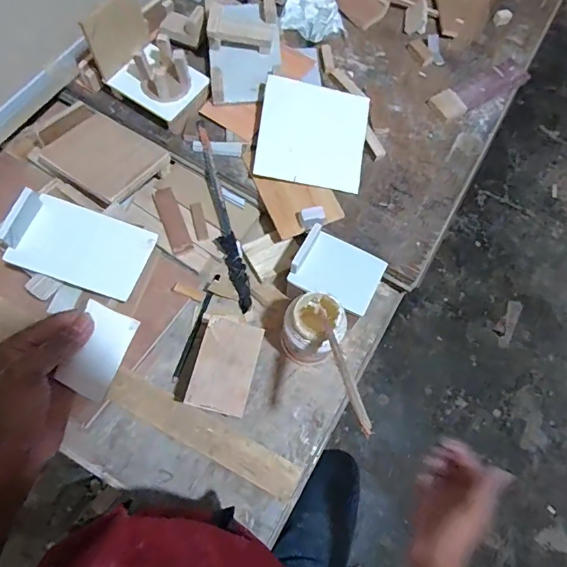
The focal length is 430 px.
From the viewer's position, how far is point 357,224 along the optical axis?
65.3cm

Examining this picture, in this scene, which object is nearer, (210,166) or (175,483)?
(175,483)

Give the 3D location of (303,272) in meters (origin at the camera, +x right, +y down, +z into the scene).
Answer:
(0.028, -0.016, 0.614)

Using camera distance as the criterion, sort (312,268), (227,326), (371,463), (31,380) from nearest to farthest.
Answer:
(31,380)
(227,326)
(312,268)
(371,463)

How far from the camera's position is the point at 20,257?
1.888 feet

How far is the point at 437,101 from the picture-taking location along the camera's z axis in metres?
0.736

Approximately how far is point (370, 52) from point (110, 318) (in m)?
0.690

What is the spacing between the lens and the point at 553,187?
68.40 inches

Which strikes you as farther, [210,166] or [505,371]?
[505,371]

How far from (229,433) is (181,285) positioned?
0.733 feet

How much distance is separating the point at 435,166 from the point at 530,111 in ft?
5.118

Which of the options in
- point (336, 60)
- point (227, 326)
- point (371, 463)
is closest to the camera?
point (227, 326)

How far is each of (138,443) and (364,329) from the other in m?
0.356

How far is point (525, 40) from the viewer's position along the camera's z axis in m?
0.820

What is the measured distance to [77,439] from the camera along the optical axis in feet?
1.938

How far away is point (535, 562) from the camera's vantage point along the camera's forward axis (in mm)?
1281

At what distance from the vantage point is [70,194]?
2.133 ft

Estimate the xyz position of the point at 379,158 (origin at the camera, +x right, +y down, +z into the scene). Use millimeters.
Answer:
(155, -203, 690)

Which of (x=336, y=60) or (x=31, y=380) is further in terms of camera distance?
(x=336, y=60)

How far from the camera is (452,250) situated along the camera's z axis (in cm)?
159.0

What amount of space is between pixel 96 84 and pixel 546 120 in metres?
1.901

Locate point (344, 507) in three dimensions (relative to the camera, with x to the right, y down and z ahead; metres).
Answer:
(0.105, 0.384, 0.743)

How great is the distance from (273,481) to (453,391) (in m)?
1.057
